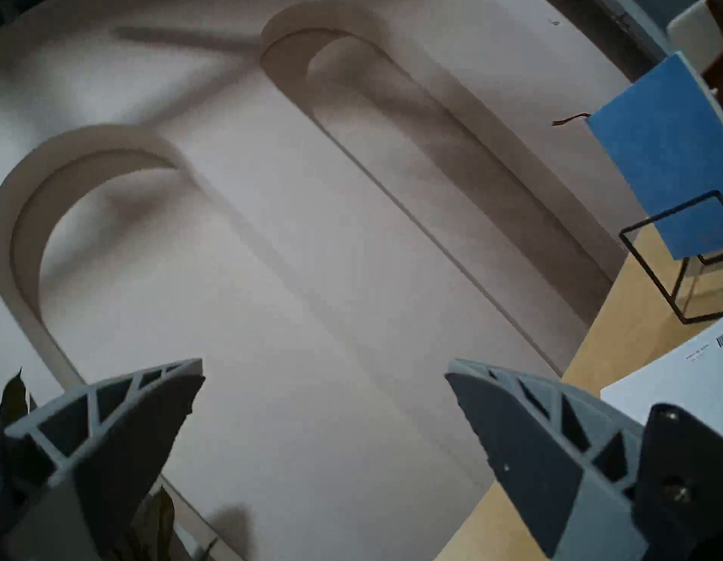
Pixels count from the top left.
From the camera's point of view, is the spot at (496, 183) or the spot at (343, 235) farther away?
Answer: the spot at (496, 183)
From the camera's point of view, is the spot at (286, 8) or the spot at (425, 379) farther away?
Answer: the spot at (286, 8)
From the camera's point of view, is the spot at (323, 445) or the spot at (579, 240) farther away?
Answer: the spot at (579, 240)
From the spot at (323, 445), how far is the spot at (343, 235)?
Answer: 0.78 m
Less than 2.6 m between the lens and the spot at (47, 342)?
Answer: yep
